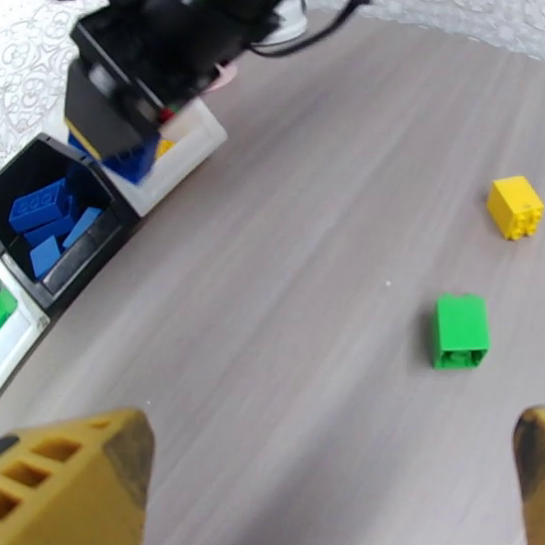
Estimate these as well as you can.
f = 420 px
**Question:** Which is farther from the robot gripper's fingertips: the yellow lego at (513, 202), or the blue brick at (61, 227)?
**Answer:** blue brick

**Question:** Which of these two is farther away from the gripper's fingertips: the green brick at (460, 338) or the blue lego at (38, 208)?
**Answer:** blue lego

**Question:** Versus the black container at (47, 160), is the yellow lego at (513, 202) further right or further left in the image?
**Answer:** right

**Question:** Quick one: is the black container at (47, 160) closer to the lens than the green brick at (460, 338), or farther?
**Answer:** farther

